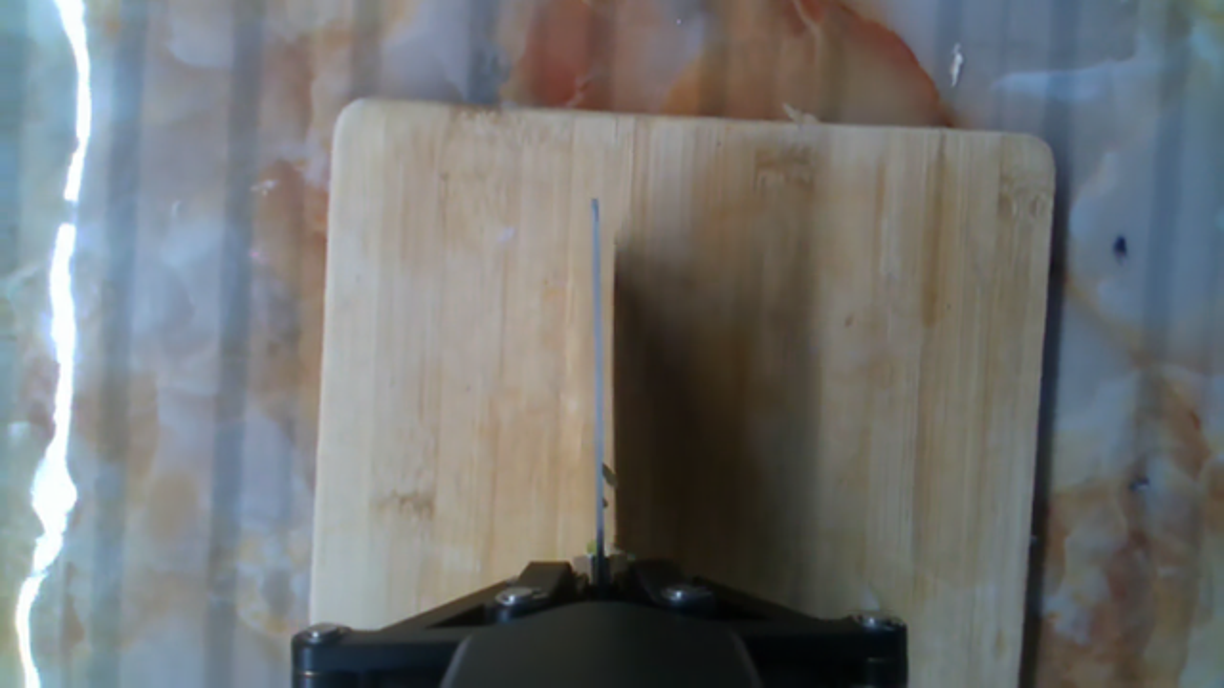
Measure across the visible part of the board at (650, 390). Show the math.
Physical span ≈ 23.4 cm
Edges: (325, 369), (1036, 415)
Apparent span = √((1036 - 325)² + (415 - 369)²) = 712 px
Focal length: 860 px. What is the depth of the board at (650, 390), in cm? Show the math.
Depth = focal length × physical span / apparent span = 860 × 23.4 / 712 = 28.3 cm
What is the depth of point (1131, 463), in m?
0.30
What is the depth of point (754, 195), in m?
0.28
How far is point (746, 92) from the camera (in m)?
0.30
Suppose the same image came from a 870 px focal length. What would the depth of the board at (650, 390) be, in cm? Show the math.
Depth = focal length × physical span / apparent span = 870 × 23.4 / 712 = 28.6 cm
